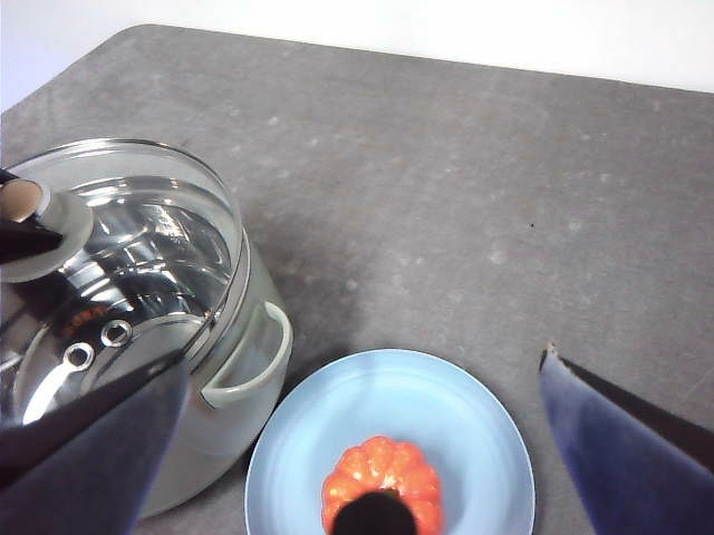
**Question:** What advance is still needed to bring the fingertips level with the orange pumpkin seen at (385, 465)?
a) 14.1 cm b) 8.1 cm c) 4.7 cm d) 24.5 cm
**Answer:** a

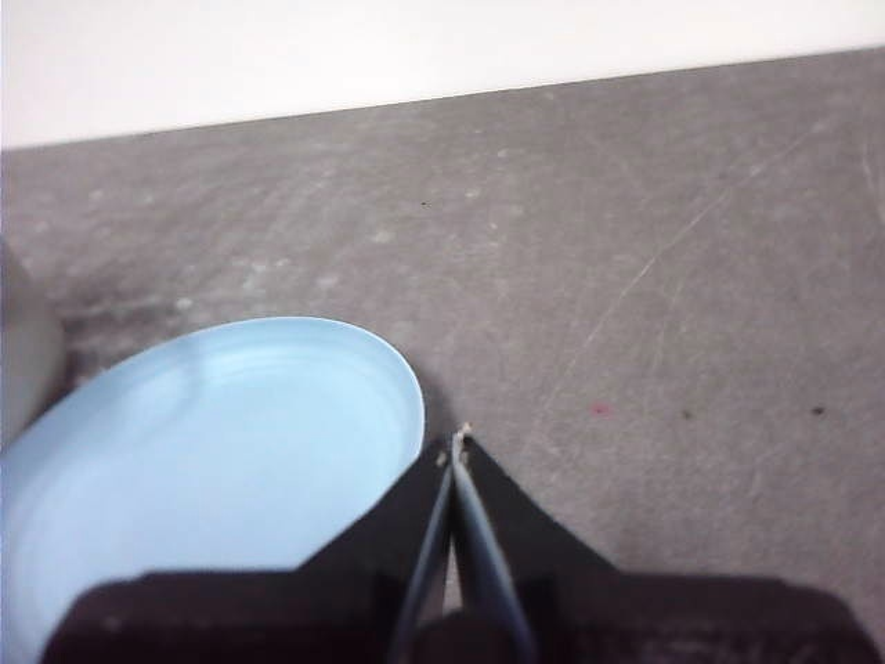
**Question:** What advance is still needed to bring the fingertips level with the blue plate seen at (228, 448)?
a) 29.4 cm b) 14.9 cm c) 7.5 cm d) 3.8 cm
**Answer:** b

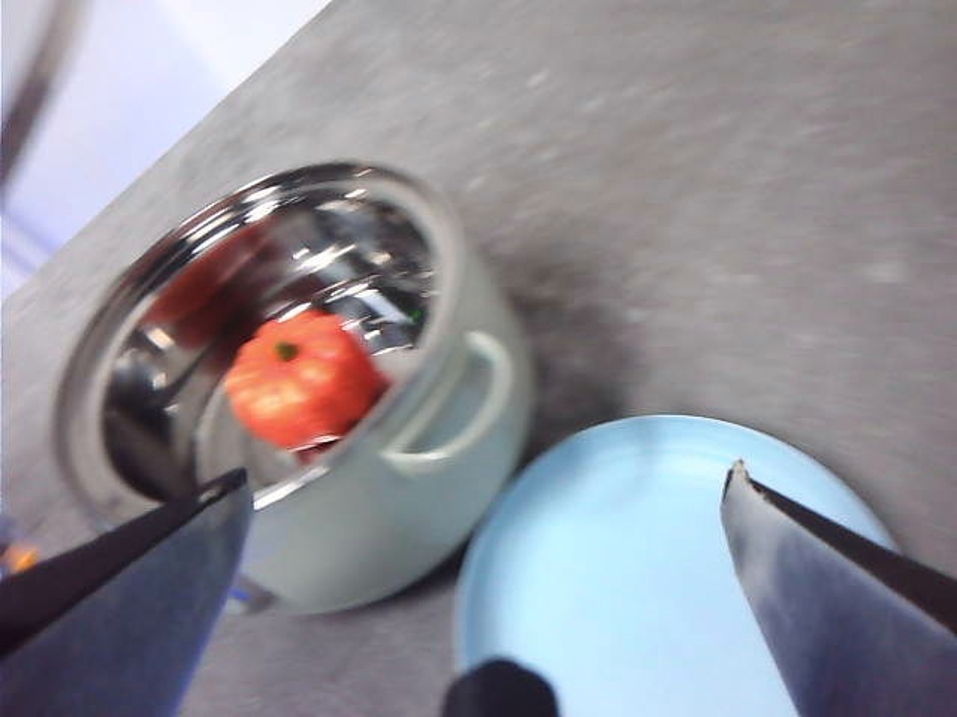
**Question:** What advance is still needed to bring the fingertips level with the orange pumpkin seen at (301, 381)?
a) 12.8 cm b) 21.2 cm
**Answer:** b

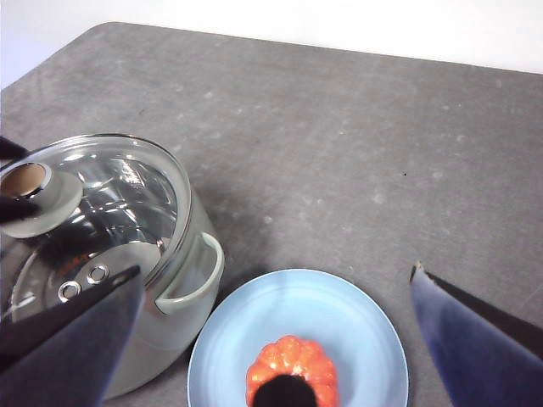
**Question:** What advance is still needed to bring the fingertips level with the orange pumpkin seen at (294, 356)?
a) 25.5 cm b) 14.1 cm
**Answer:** b

